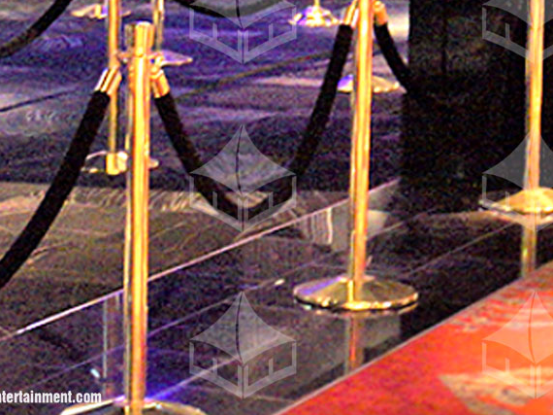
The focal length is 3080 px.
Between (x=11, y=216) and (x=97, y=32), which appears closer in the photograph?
(x=11, y=216)

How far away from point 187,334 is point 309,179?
12.3 feet

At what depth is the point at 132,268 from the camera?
23.3ft

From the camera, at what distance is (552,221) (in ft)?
37.1

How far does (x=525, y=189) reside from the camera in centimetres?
1189

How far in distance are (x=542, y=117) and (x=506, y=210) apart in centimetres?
99

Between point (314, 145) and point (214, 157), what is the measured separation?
3899 millimetres

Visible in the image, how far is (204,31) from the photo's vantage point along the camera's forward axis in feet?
65.2

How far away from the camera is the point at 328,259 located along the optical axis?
33.6ft

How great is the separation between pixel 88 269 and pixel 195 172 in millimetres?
2223

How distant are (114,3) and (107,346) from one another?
10.9ft

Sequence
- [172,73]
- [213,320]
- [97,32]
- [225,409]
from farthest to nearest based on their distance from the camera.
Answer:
1. [97,32]
2. [172,73]
3. [213,320]
4. [225,409]

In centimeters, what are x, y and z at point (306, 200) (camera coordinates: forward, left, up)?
(1175, -11, 3)

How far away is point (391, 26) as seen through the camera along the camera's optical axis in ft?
66.8

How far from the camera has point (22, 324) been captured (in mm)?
8682

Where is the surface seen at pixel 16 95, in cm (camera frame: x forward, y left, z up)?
(1530, 129, 56)

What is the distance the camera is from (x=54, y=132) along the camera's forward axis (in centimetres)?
1356

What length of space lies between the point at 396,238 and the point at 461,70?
2.04m

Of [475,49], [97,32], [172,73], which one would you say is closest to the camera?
[475,49]

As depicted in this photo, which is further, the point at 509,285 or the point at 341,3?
the point at 341,3

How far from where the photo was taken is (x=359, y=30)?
29.4 ft

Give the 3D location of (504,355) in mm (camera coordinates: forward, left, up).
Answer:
(8264, -613, -396)

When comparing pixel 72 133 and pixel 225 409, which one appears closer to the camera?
pixel 225 409
